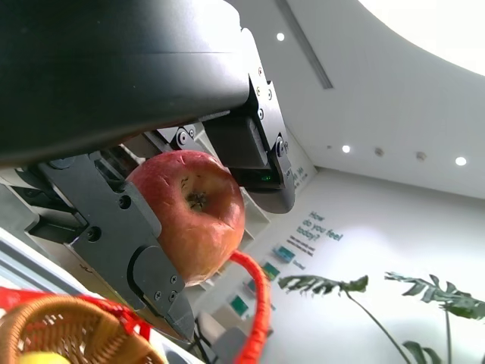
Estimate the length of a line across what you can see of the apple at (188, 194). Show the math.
Real span ≈ 5.4 cm
Edges: (168, 152), (223, 263)
Span in the image = sqrt((223 - 168)^2 + (263 - 152)^2) = 124 px
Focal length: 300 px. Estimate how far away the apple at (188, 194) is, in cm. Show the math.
Distance from the camera = focal length * real span / span in the image = 300 * 5.4 / 124 = 13.1 cm
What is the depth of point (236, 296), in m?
3.767
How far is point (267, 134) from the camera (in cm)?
13.0
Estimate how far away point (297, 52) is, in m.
3.019
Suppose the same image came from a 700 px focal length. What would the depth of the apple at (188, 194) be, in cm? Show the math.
Distance from the camera = focal length * real span / span in the image = 700 * 5.4 / 124 = 30.5 cm
